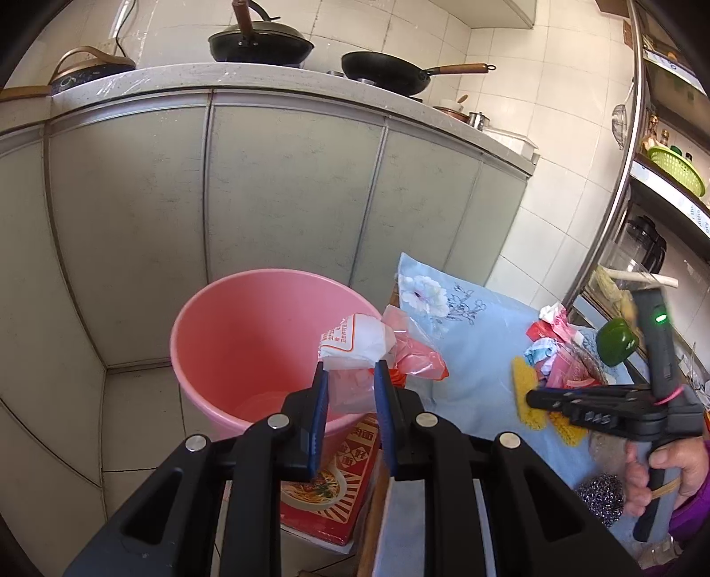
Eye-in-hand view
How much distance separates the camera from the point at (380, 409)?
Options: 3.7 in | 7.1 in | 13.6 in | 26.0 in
3.7 in
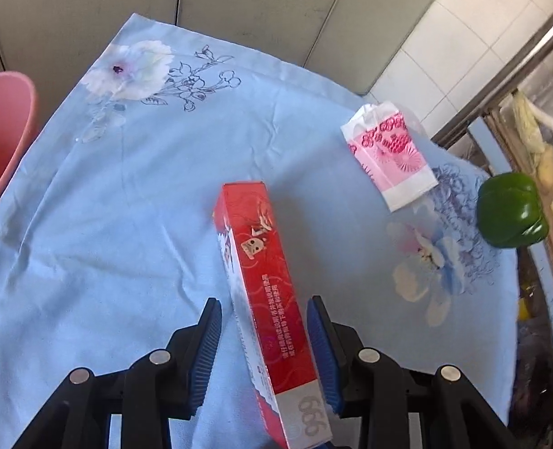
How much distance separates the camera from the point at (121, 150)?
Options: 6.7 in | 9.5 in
6.7 in
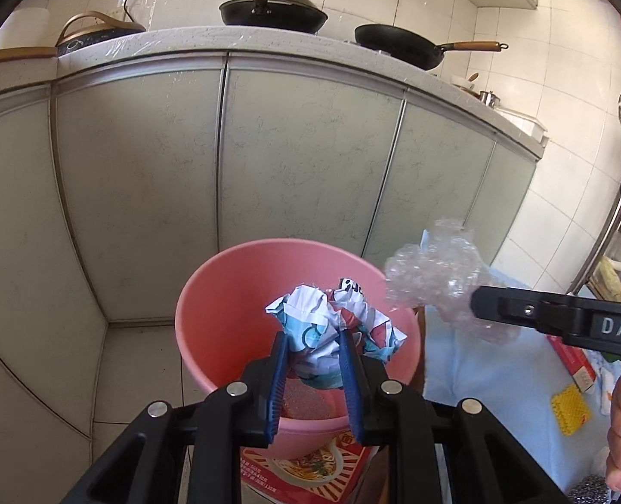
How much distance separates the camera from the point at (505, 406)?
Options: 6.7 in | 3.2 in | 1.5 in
6.7 in
